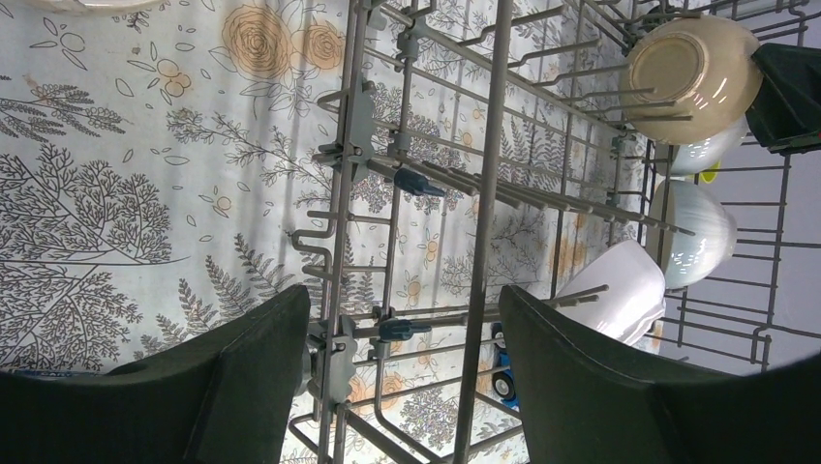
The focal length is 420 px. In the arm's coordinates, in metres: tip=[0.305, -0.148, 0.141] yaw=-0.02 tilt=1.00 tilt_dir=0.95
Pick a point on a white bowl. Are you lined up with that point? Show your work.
White bowl: pixel (620, 316)
Spot straight below the gripper: (264, 250)
Gap right in the image ≈ 0.213 m
Gap up in the image ≈ -0.055 m
Image right, in the arm's axes = (cos(yaw), sin(yaw)) = (cos(-0.02), sin(-0.02)) = (1.000, -0.020)
Image up, in the arm's axes = (-sin(yaw), cos(yaw)) = (0.020, 1.000)
Move = gap right × image right + gap up × image up = 0.213 × (1.000, -0.020) + (-0.055) × (0.020, 1.000) = (0.212, -0.059) m
Target = tip + move = (0.305, -0.148) + (0.212, -0.059) = (0.517, -0.207) m
Length of the move = √(0.212² + (-0.059)²) = 0.220 m
Lined up (within 0.02 m)? 0.220 ≥ 0.02, so no
